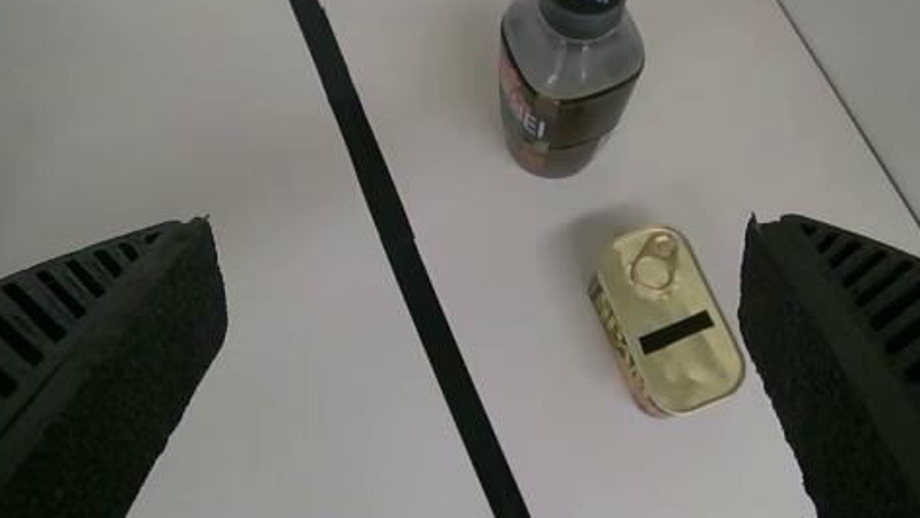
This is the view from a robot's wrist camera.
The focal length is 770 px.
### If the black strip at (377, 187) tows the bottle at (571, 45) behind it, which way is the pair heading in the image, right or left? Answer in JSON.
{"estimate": "left"}

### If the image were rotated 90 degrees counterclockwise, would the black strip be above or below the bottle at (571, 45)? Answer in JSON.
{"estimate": "below"}

